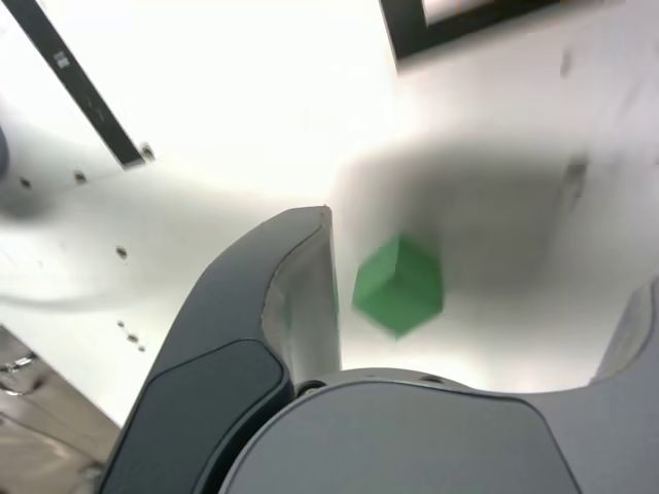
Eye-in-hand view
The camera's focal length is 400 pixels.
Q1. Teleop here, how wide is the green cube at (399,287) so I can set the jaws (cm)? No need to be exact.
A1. 6cm.

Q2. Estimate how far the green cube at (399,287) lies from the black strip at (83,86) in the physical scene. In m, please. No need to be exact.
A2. 0.22m.

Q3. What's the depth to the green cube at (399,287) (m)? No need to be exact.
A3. 0.23m.

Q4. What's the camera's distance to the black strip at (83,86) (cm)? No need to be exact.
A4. 24cm.

